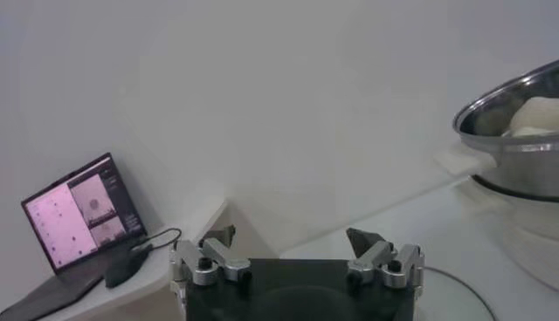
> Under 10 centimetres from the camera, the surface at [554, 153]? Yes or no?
no
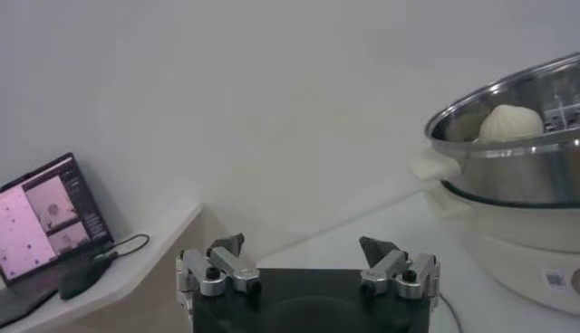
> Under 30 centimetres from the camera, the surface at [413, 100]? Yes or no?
no
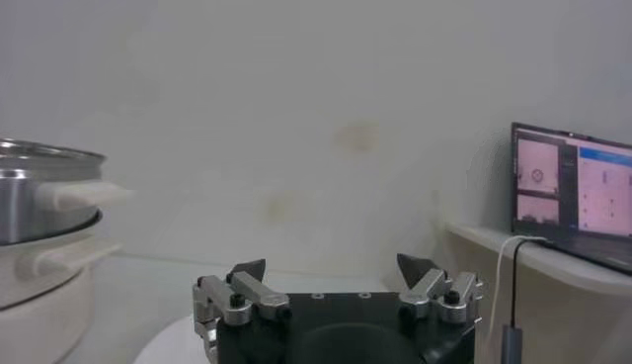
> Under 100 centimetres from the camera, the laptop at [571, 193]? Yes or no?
yes
